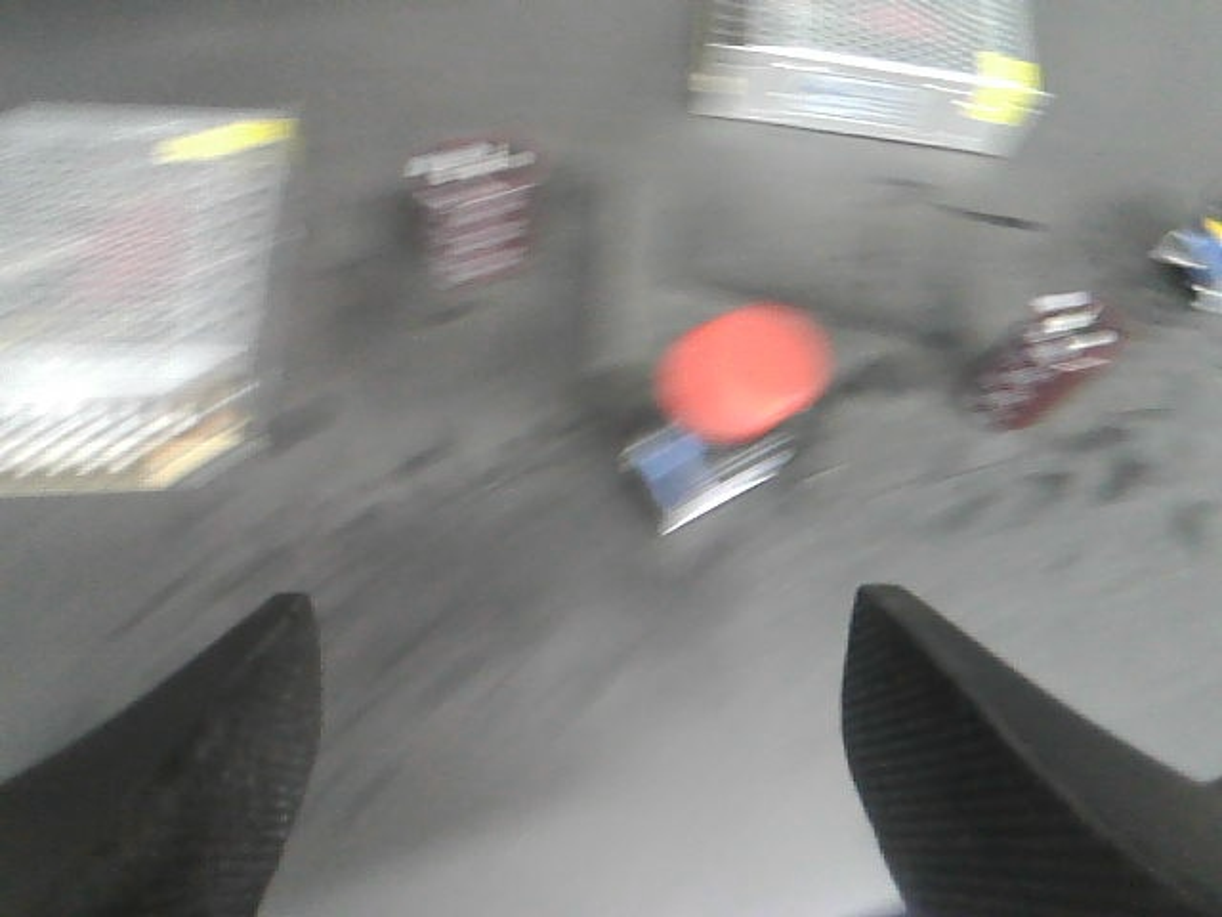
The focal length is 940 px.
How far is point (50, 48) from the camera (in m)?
0.41
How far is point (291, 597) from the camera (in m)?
0.11
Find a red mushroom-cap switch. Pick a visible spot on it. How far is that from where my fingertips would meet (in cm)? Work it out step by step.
Where the fingertips would meet: pixel (591, 652), depth ≈ 12.0 cm
Red mushroom-cap switch: pixel (749, 367), depth ≈ 27.6 cm
Forward = object depth − fingertip depth = 27.6 − 12.0 = 15.6 cm
Right of the fingertips ≈ 4.7 cm
Down from the fingertips ≈ -4.4 cm
Total distance = √(forward² + right² + down²) = √(15.6² + 4.7² + (-4.4)²) = 16.9 cm
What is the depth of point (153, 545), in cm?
31.5
